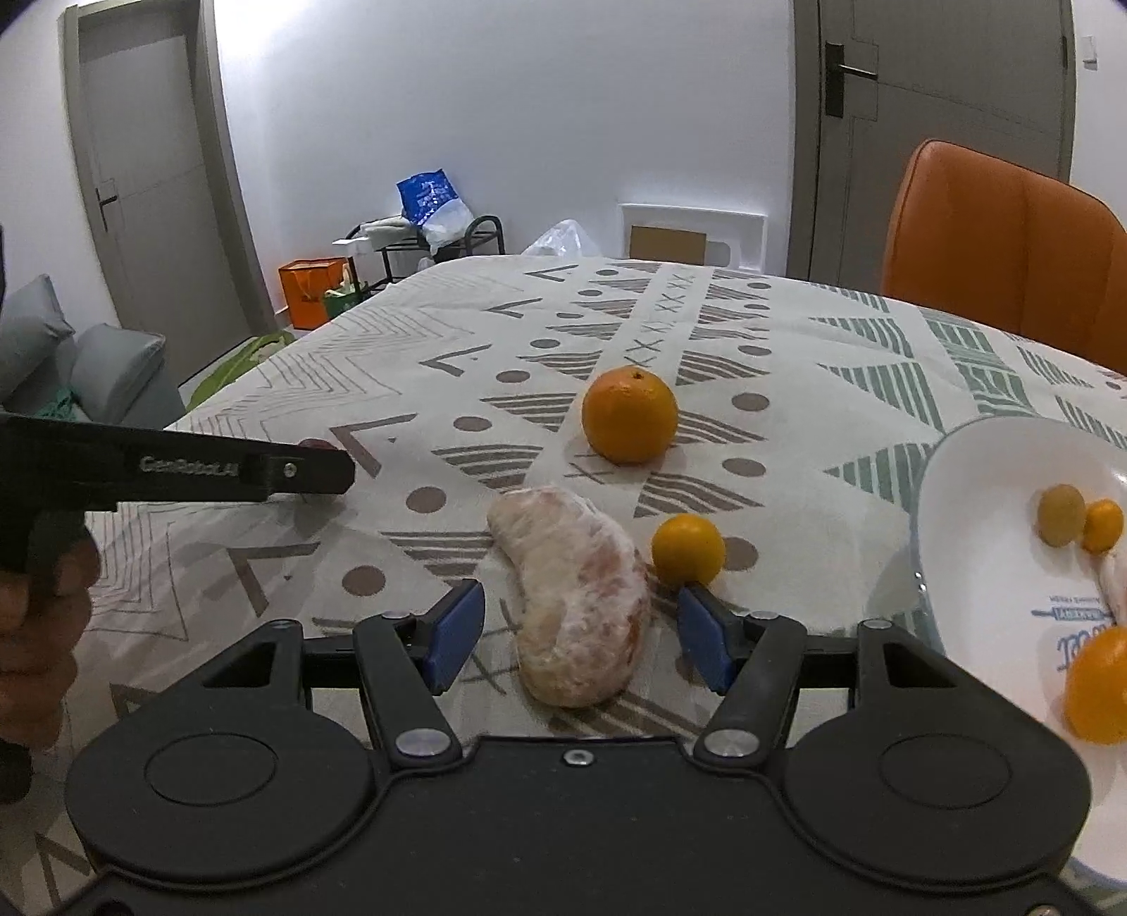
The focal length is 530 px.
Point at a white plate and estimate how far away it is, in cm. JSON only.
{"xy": [1015, 605], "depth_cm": 14.0}
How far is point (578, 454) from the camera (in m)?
0.229
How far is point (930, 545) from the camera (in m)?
0.131
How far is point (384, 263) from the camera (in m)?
1.954
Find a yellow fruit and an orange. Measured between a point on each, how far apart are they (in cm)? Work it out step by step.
Yellow fruit: at (687, 548), depth ≈ 16.3 cm
Orange: at (627, 405), depth ≈ 21.2 cm
Gap across the image ≈ 5.3 cm
Depth gap = 21.2 - 16.3 = 4.9 cm
Straight-line distance = sqrt(gap across the image^2 + depth gap^2) = sqrt(5.3^2 + 4.9^2) = 7.2 cm
